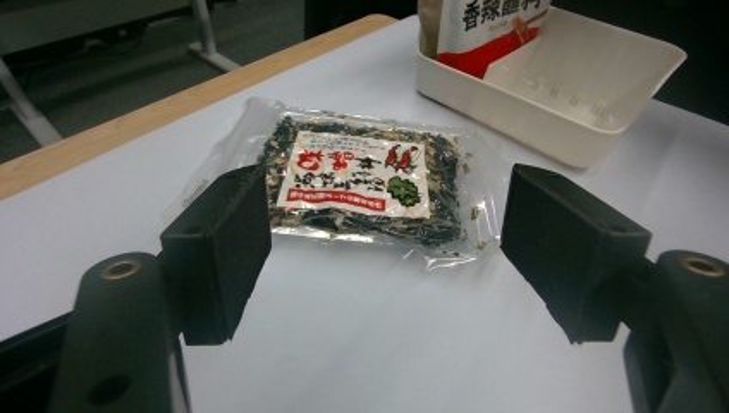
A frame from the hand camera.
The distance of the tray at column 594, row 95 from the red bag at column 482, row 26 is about 6 in.
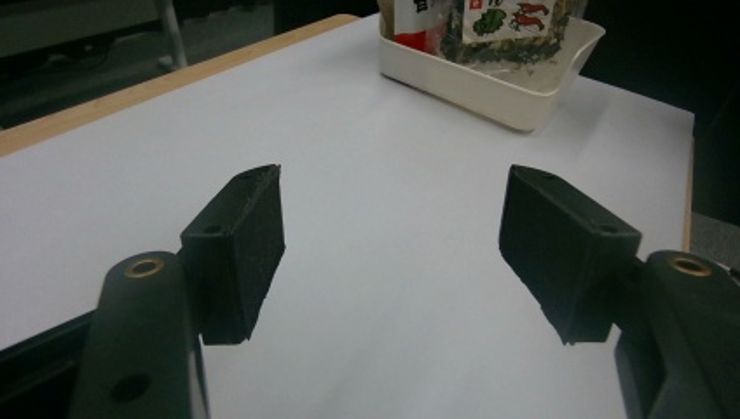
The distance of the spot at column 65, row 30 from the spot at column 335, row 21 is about 52 in.
